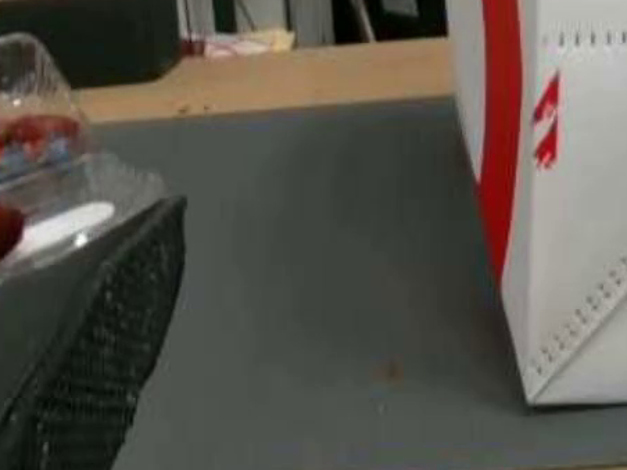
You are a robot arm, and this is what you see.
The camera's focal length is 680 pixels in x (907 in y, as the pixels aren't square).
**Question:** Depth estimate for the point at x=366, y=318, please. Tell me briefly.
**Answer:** Roughly 319 mm.

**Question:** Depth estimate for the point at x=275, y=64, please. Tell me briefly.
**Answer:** Roughly 788 mm.

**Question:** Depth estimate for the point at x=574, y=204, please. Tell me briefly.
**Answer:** Roughly 209 mm.

